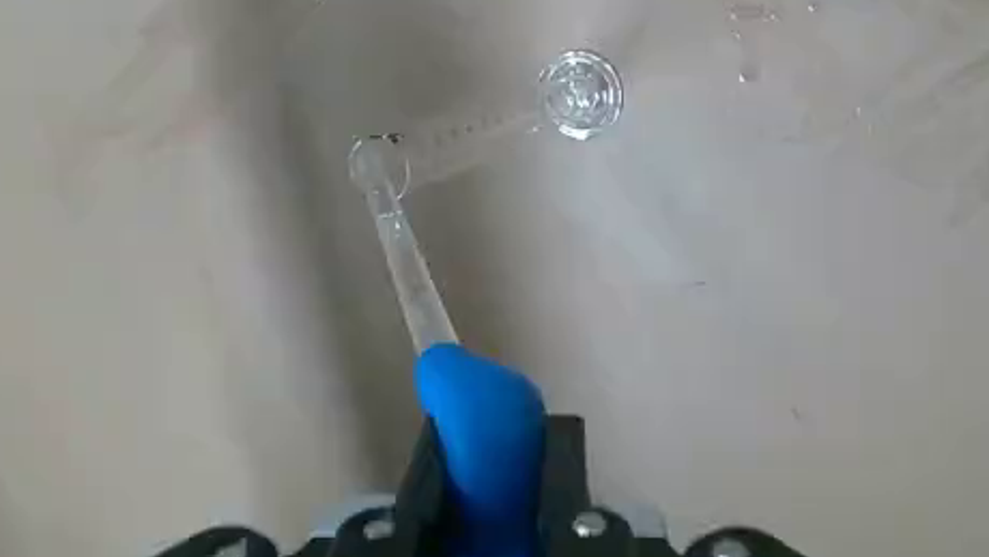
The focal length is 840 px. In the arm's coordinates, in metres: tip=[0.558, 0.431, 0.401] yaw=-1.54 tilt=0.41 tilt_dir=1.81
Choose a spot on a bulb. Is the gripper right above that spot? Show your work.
Bulb: at (482, 441)
Spot straight below the gripper: (792, 130)
Gap right in the picture ≈ 0.006 m (as if seen from straight overhead; perspective puts the point's pixel left of the landing spot)
Gap up in the picture ≈ 0.014 m (as if seen from straight overhead; perspective puts the point's pixel below the landing spot)
Picture right, in the arm's axes = (cos(yaw), sin(yaw)) = (cos(-1.54), sin(-1.54)) = (0.031, -1.000)
Picture up, in the arm's axes = (-sin(yaw), cos(yaw)) = (1.000, 0.031)
Move = gap right * picture right + gap up * picture up = 0.006 * (0.031, -1.000) + 0.014 * (1.000, 0.031) = (0.014, -0.006) m
Target = tip + move = (0.558, 0.431) + (0.014, -0.006) = (0.572, 0.425) m
Distance to move = sqrt(0.014^2 + (-0.006)^2) = 0.015 m
Lined up (within 0.02 m)? 0.015 < 0.02, so yes
